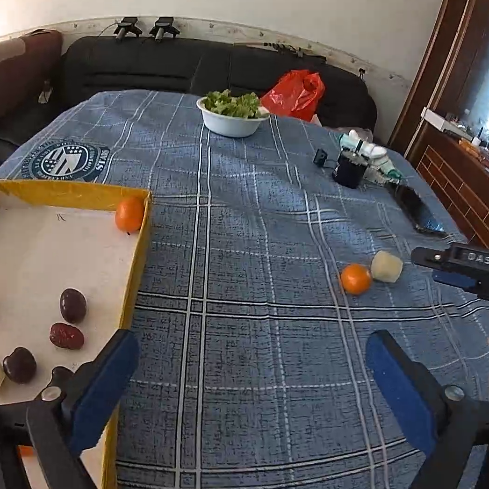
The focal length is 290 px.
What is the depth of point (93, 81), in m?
1.189
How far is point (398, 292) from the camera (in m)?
0.340
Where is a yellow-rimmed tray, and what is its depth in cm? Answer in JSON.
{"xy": [34, 240], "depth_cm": 25.8}
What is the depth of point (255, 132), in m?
0.594
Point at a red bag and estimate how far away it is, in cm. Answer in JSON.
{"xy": [296, 94], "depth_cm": 102.4}
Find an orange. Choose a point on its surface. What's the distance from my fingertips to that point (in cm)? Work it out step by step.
Where the fingertips would meet: pixel (252, 324), depth: about 13.1 cm
Orange: pixel (356, 277), depth: about 30.6 cm
Ahead = object depth - fingertip depth = 30.6 - 13.1 = 17.5 cm
Right of the fingertips: about 11.6 cm
Down from the fingertips: about -0.3 cm
Total distance = sqrt(ahead^2 + right^2 + down^2) = sqrt(17.5^2 + 11.6^2 + (-0.3)^2) = 21.0 cm
